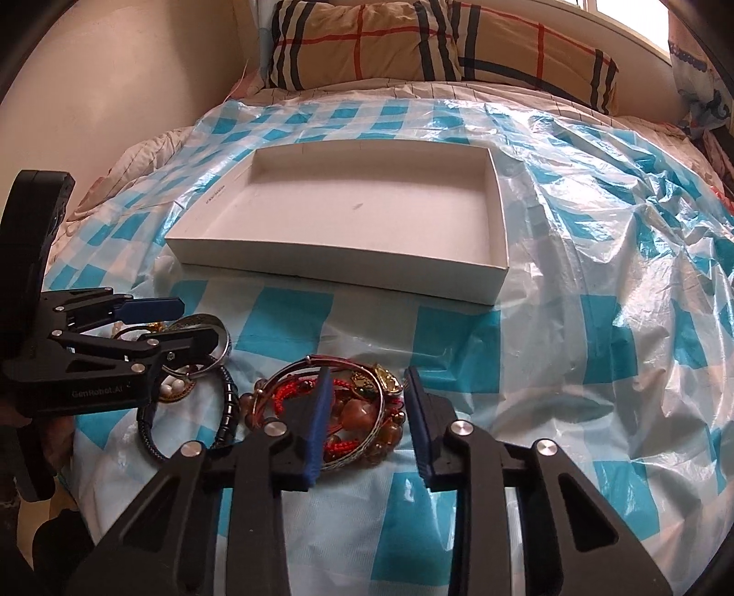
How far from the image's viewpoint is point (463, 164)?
0.26 metres

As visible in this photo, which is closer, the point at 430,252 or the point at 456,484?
the point at 456,484

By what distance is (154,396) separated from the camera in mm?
140

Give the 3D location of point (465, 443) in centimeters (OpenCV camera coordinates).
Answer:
(2.8, 3.8, 7.0)

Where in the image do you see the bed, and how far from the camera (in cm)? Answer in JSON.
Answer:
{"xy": [597, 321], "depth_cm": 12.8}

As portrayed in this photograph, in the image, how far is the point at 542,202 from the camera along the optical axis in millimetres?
193

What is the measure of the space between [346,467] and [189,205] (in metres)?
0.38

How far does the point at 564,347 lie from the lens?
12.9cm

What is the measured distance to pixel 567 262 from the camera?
152mm

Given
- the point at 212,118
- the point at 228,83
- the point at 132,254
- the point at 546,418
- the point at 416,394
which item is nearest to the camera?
the point at 416,394

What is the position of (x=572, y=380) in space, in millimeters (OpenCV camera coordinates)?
(113, 40, 123)

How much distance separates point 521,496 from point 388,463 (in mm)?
73

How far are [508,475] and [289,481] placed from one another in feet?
0.20

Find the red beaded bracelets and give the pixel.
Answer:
[349, 413]

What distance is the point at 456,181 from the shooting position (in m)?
0.26

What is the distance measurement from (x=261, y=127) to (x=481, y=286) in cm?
62.0

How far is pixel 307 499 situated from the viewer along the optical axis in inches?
4.13

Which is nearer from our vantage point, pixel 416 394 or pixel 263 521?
pixel 263 521

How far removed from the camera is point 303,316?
18.4cm
